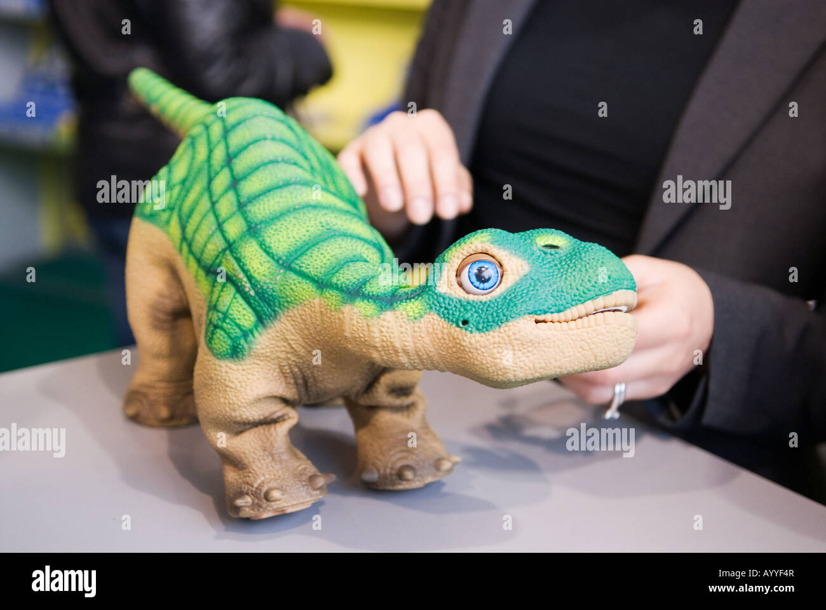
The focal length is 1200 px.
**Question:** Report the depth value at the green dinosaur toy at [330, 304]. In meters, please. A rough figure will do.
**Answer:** 0.64 m

